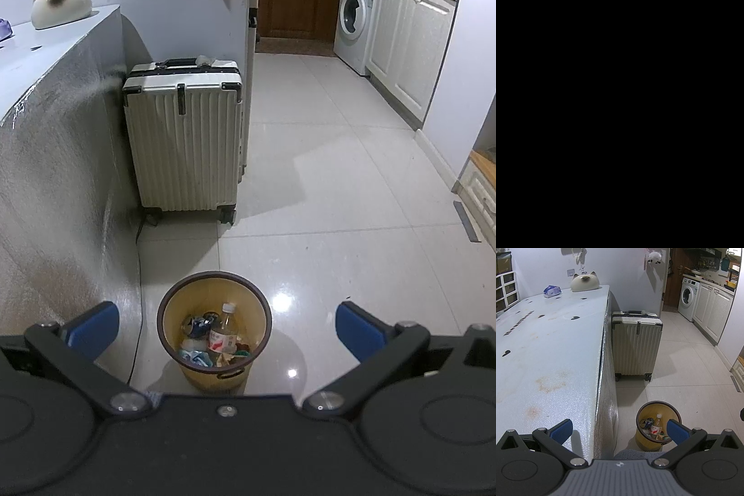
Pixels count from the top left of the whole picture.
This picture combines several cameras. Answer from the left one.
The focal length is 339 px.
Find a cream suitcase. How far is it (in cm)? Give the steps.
Position in the image: (184, 138)
Opposite edges: (130, 143), (243, 139)
Span in pixels = √((243 - 130)² + (143 - 139)²) = 113 px
True span ≈ 34.8 cm
Distance from the camera = focal length × true span / span in pixels = 339 × 34.8 / 113 = 104.4 cm
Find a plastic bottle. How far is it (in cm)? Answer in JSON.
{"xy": [223, 333], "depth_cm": 80.9}
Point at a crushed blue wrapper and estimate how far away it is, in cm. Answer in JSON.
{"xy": [198, 324], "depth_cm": 81.1}
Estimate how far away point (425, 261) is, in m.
1.131
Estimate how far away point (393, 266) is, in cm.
112.1
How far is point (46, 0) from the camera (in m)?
0.650
